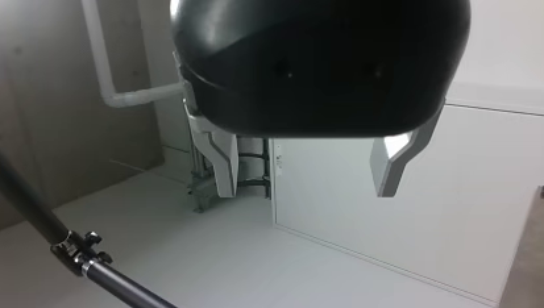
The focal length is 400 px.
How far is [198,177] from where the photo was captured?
201.3 centimetres

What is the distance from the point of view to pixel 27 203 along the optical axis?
20.94 inches

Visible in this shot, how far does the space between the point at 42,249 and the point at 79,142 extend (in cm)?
60.7

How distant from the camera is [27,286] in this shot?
5.131 feet

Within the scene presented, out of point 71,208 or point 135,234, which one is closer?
point 135,234

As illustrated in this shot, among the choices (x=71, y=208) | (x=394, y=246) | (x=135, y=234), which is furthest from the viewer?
(x=71, y=208)

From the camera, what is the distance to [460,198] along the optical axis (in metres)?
1.319

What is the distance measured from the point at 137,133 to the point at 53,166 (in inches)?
20.73

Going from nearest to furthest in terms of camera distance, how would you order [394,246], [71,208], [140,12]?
[394,246]
[71,208]
[140,12]

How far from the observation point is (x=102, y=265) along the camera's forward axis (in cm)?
59.5

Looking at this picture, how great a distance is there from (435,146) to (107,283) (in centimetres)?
109.6

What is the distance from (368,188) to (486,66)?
22.62 inches

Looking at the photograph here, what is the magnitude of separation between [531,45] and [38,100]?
6.616 feet

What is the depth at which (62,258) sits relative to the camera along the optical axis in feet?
1.942

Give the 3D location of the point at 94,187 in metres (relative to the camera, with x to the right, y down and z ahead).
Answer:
(-1.002, 0.190, 2.273)

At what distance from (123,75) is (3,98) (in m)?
0.701

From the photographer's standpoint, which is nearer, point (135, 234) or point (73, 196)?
point (135, 234)

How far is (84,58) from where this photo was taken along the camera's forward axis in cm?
210.6

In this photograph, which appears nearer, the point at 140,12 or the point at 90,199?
the point at 90,199

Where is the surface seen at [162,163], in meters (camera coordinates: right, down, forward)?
(-0.720, 0.066, 2.646)

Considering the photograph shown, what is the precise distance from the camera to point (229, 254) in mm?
1689

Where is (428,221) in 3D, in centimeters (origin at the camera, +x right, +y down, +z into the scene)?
(55.8, 24.2, 141.4)

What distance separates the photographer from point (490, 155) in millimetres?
1221
